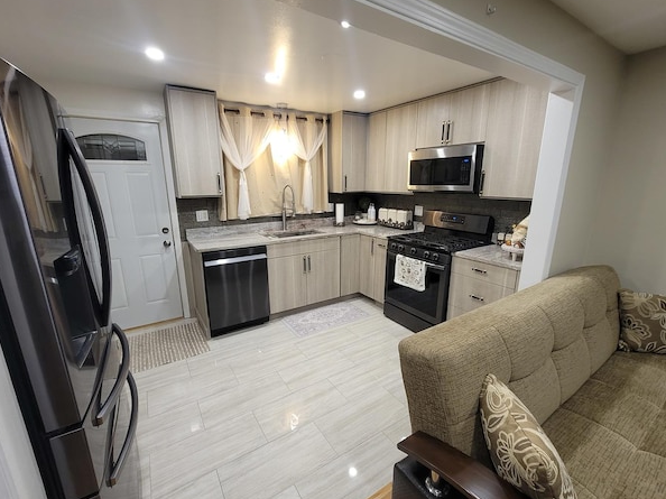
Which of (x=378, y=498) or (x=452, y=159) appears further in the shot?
(x=452, y=159)

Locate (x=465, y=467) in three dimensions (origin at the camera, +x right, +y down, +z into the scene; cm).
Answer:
(42, 69, 93)

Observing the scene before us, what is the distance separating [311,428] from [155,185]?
108 inches

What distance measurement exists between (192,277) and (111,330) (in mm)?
2242

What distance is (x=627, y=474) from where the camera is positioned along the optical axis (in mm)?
1130

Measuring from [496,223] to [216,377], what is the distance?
2936mm

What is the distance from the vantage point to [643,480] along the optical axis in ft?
3.63

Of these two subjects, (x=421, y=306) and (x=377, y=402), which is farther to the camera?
(x=421, y=306)

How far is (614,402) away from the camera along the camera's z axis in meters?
1.50

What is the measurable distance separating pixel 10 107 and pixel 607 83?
3033 mm

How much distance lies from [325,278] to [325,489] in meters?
2.29

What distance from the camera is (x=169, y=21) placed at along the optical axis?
62.5 inches

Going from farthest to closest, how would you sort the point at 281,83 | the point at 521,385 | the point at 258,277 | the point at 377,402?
the point at 258,277 > the point at 281,83 > the point at 377,402 > the point at 521,385

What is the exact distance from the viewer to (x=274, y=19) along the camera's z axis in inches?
62.4

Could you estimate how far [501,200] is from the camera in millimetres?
2869

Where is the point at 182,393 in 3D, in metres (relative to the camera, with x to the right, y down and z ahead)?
(-1.16, 1.10, 2.22)

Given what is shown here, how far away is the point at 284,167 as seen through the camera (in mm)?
3663

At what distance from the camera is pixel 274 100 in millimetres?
3146

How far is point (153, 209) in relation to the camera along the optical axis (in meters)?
3.05

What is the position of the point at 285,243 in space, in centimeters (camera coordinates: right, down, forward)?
(-54, -6, 326)

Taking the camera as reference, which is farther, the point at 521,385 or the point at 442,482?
the point at 521,385

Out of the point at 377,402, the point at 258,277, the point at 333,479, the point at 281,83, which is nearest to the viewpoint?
the point at 333,479

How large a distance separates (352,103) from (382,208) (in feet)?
4.80
